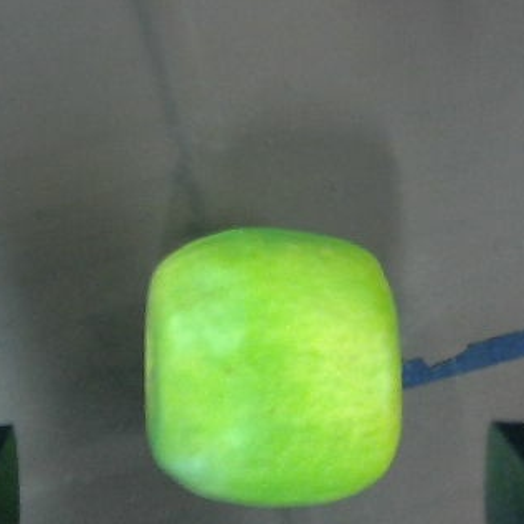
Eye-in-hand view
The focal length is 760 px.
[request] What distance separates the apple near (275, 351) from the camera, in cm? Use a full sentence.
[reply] The z-distance from the camera to the apple near (275, 351) is 19.9 cm.
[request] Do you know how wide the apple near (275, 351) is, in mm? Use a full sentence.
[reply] Edge to edge, the apple near (275, 351) spans 69 mm.
